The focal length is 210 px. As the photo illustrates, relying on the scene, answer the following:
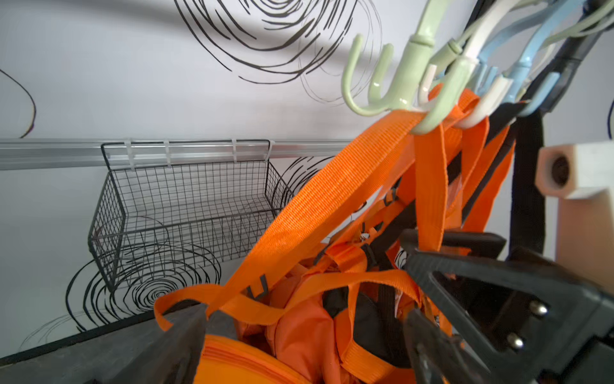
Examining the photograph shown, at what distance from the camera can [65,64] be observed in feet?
0.917

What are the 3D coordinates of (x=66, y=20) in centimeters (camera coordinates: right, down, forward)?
(-28.9, -19.8, 26.0)

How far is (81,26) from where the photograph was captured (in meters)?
0.267

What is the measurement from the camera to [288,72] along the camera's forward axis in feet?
1.356

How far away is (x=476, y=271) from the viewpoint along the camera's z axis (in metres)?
0.124

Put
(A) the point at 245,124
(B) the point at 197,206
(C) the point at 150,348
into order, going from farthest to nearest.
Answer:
(B) the point at 197,206
(A) the point at 245,124
(C) the point at 150,348

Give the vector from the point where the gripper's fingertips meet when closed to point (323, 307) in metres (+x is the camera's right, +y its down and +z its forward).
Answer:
(0.024, 0.088, 0.186)

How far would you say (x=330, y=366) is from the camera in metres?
0.256

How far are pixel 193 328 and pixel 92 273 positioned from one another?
1.855 feet

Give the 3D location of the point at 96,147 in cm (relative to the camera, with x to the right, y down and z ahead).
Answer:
(-30.4, -6.5, 31.1)

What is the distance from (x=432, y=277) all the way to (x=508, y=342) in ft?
0.147

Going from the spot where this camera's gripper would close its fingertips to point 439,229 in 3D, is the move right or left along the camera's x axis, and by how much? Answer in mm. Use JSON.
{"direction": "right", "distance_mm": 94}

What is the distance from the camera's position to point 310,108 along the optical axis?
0.477 meters

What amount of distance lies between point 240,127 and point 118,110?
187mm

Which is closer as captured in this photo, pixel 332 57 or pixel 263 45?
pixel 263 45

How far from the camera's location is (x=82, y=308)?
48.0 cm

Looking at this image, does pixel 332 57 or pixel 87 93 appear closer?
pixel 87 93

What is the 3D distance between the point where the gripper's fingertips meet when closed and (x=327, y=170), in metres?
0.073

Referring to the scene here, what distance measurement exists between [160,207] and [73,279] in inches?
8.92

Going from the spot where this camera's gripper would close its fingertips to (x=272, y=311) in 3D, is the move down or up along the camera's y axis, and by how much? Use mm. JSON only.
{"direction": "down", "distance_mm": 72}

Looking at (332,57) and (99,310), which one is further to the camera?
(99,310)

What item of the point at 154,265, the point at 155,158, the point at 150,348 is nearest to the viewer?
the point at 150,348

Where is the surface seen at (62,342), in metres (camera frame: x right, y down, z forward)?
(-0.537, 0.306, 0.473)

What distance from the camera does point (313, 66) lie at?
0.428 metres

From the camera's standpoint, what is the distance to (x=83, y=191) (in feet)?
1.207

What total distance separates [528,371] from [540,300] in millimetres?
34

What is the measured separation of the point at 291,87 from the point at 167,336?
1.428 ft
